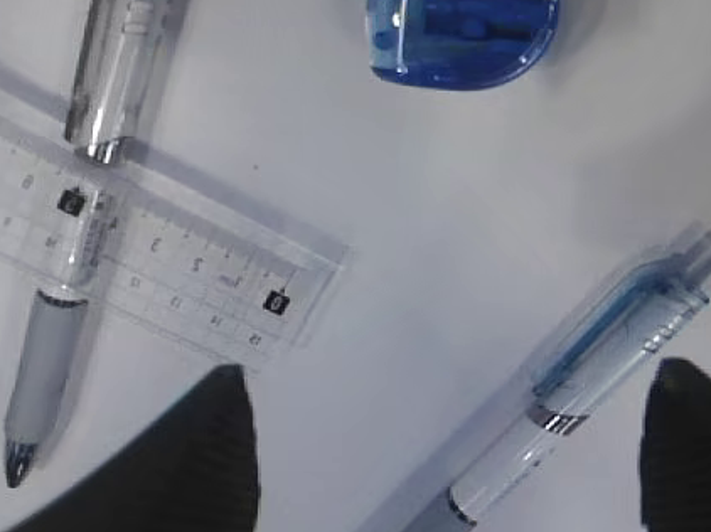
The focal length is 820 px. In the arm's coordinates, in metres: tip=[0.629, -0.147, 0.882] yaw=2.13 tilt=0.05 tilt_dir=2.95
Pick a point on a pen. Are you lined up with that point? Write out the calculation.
Pen: at (657, 298)
Where the gripper would land: (426, 179)
Offset right in the image ~ 0.058 m
Offset up in the image ~ -0.028 m
Image right, in the arm's axes = (cos(yaw), sin(yaw)) = (cos(2.13), sin(2.13)) = (-0.531, 0.848)
Image up, in the arm's axes = (-sin(yaw), cos(yaw)) = (-0.848, -0.531)
Move = offset right * image right + offset up * image up = 0.058 * (-0.531, 0.848) + (-0.028) * (-0.848, -0.531) = (-0.007, 0.064) m
Goal = tip + move = (0.629, -0.147) + (-0.007, 0.064) = (0.622, -0.083) m
Distance to move = sqrt((-0.007)**2 + 0.064**2) = 0.064 m
Lined up (within 0.02 m)? 0.064 >= 0.02, so no
